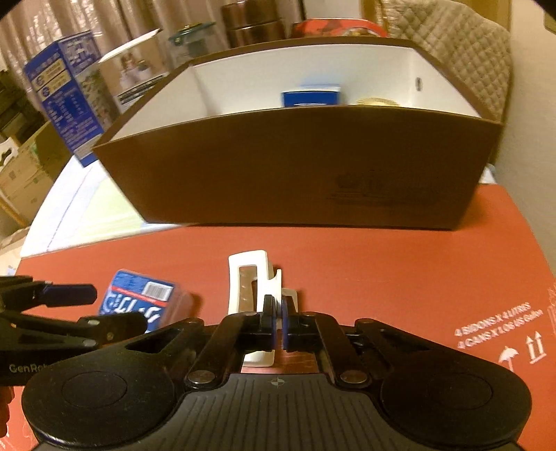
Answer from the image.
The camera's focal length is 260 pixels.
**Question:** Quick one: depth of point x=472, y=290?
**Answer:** 0.172 meters

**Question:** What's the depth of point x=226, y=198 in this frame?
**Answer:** 0.225 meters

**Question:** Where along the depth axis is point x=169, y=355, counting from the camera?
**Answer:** 0.064 meters

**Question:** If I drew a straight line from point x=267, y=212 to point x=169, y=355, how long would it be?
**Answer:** 0.181 meters

